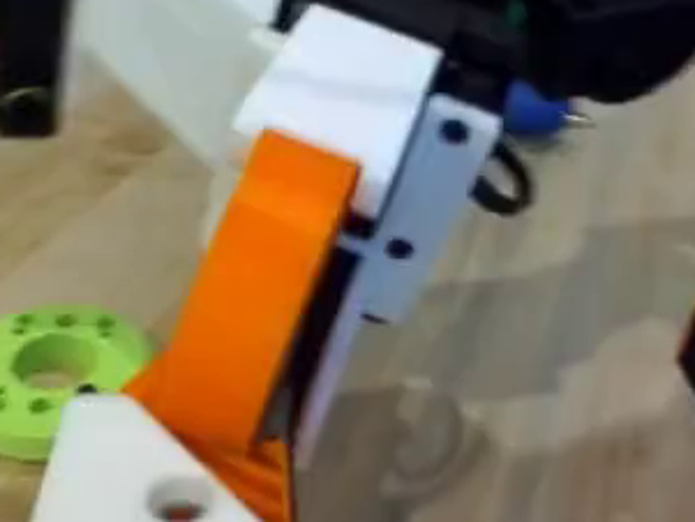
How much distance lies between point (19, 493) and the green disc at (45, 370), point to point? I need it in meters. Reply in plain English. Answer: They're about 0.070 metres apart.
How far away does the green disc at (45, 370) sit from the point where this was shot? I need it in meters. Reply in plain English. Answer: About 0.388 metres.
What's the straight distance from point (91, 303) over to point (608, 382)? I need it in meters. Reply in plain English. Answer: Close to 0.270 metres.
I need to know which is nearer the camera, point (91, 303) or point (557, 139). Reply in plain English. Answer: I'd say point (91, 303).
